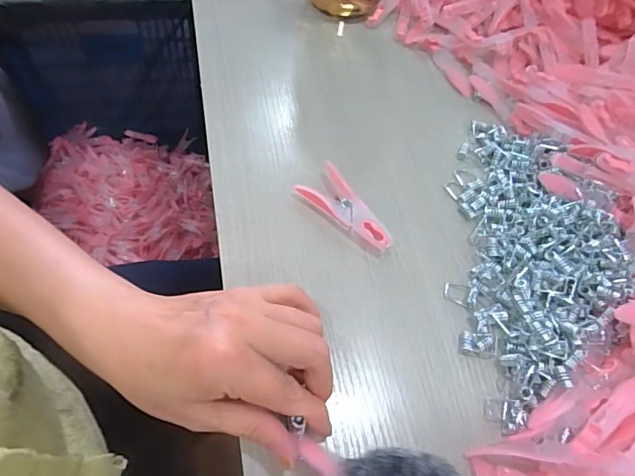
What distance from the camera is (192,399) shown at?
0.229 meters

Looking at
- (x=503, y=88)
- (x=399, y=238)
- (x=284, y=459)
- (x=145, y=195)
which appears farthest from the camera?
(x=145, y=195)

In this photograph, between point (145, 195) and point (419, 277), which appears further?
point (145, 195)

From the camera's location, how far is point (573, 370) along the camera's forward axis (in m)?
0.285

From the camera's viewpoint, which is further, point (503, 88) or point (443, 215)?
point (503, 88)

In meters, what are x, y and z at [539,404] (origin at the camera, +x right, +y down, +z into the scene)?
(0.136, 0.102, 0.282)

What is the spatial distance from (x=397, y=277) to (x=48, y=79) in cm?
105.8

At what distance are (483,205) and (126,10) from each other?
91.6cm

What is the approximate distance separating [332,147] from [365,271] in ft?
0.398

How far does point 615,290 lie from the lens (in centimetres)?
30.9

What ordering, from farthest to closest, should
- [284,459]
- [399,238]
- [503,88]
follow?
[503,88] > [399,238] > [284,459]

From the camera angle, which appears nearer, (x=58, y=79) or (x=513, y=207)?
(x=513, y=207)

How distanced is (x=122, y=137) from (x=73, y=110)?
12.1cm

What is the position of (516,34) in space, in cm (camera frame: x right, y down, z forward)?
(18.8, -19.3, 43.5)

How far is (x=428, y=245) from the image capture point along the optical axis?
1.122ft

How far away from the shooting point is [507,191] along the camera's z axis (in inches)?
14.30

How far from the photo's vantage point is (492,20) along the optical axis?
1.503 feet

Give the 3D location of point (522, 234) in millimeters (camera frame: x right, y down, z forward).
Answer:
(152, -3, 340)

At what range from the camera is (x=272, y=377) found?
233mm

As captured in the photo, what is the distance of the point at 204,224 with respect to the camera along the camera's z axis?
1005mm

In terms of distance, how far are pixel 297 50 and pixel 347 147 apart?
0.122 m

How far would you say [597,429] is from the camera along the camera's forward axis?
10.35 inches

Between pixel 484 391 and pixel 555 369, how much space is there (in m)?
0.045
